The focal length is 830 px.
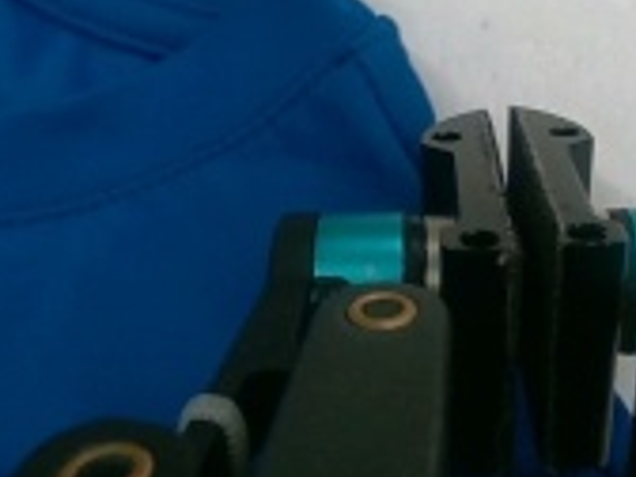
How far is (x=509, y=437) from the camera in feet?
0.275

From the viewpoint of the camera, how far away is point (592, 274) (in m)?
0.077

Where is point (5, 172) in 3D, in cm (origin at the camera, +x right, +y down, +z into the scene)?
(-4.3, -0.9, 12.1)

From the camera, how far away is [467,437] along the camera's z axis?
3.31 inches

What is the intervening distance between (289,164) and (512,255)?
0.041m

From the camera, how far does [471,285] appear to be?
80mm

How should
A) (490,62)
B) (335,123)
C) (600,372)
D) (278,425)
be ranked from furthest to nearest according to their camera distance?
1. (490,62)
2. (335,123)
3. (600,372)
4. (278,425)

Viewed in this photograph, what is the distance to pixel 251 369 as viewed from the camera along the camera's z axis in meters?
0.073

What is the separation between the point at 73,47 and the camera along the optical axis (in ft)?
0.425

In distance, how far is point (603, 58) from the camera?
12.0 cm

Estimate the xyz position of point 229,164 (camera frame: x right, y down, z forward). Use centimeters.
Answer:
(-1.2, -1.0, 11.6)

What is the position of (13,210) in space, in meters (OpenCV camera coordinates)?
(-0.041, -0.004, 0.119)

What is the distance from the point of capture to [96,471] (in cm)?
6.1

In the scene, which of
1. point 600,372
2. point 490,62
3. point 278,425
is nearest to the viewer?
point 278,425

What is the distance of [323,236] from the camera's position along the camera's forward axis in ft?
0.283

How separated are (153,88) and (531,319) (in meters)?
0.065

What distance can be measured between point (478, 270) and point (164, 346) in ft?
0.152

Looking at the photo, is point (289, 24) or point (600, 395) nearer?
point (600, 395)

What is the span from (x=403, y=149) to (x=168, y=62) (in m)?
0.043

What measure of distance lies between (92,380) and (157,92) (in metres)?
0.041

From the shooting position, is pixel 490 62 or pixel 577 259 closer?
pixel 577 259

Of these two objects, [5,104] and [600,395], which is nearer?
[600,395]

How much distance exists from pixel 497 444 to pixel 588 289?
19 millimetres
